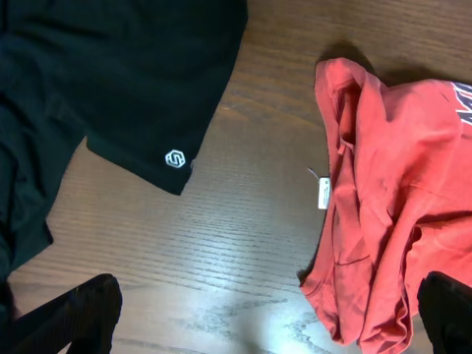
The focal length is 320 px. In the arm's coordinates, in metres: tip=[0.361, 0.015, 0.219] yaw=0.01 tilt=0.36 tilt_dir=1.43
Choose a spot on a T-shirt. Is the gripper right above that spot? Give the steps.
T-shirt: pixel (105, 70)
Where the gripper would land: (257, 188)
Offset right in the image ≈ -0.139 m
Offset up in the image ≈ 0.111 m
Image right, in the arm's axes = (cos(yaw), sin(yaw)) = (cos(0.01), sin(0.01)) = (1.000, 0.010)
Image up, in the arm's axes = (-sin(yaw), cos(yaw)) = (-0.010, 1.000)
Move = offset right × image right + offset up × image up = -0.139 × (1.000, 0.010) + 0.111 × (-0.010, 1.000) = (-0.140, 0.110) m
Target = tip + move = (0.361, 0.015) + (-0.140, 0.110) = (0.221, 0.125) m
Distance to move = √((-0.140)² + 0.110²) = 0.178 m
Lined up (within 0.02 m)? 0.178 ≥ 0.02, so no
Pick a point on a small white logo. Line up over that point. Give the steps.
Small white logo: pixel (175, 158)
Where the gripper would land: (257, 188)
Offset right in the image ≈ -0.079 m
Offset up in the image ≈ 0.030 m
Image right, in the arm's axes = (cos(yaw), sin(yaw)) = (cos(0.01), sin(0.01)) = (1.000, 0.010)
Image up, in the arm's axes = (-sin(yaw), cos(yaw)) = (-0.010, 1.000)
Move = offset right × image right + offset up × image up = -0.079 × (1.000, 0.010) + 0.030 × (-0.010, 1.000) = (-0.079, 0.029) m
Target = tip + move = (0.361, 0.015) + (-0.079, 0.029) = (0.282, 0.044) m
Distance to move = √((-0.079)² + 0.029²) = 0.084 m
Lined up before moving (within 0.02 m)? 0.084 ≥ 0.02, so no
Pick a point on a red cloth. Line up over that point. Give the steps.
Red cloth: pixel (457, 158)
Where the gripper would land: (257, 188)
Offset right in the image ≈ 0.192 m
Offset up in the image ≈ 0.032 m
Image right, in the arm's axes = (cos(yaw), sin(yaw)) = (cos(0.01), sin(0.01)) = (1.000, 0.010)
Image up, in the arm's axes = (-sin(yaw), cos(yaw)) = (-0.010, 1.000)
Move = offset right × image right + offset up × image up = 0.192 × (1.000, 0.010) + 0.032 × (-0.010, 1.000) = (0.192, 0.034) m
Target = tip + move = (0.361, 0.015) + (0.192, 0.034) = (0.553, 0.049) m
Distance to move = √(0.192² + 0.034²) = 0.195 m
Lined up before moving (within 0.02 m)? 0.195 ≥ 0.02, so no
